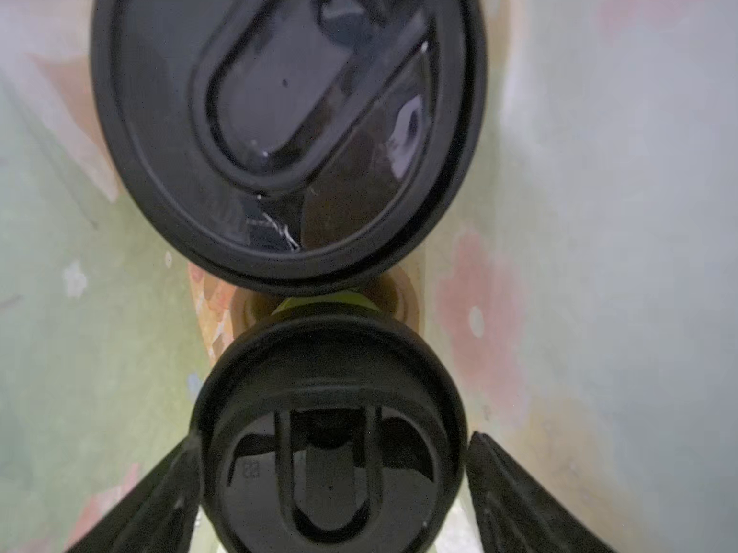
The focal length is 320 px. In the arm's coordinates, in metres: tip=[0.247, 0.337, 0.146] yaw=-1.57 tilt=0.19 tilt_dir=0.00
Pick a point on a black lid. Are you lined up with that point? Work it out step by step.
Black lid: at (329, 418)
Where the gripper would land: (330, 454)
Gap right in the image ≈ -0.001 m
Gap up in the image ≈ 0.017 m
Image right, in the arm's axes = (cos(yaw), sin(yaw)) = (cos(-1.57), sin(-1.57)) = (0.001, -1.000)
Image up, in the arm's axes = (-sin(yaw), cos(yaw)) = (1.000, 0.001)
Move = gap right × image right + gap up × image up = -0.001 × (0.001, -1.000) + 0.017 × (1.000, 0.001) = (0.017, 0.001) m
New position = tip + move = (0.247, 0.337) + (0.017, 0.001) = (0.264, 0.338) m
Length of the move = √(0.017² + 0.001²) = 0.017 m
Lined up (within 0.02 m)? 0.017 < 0.02, so yes
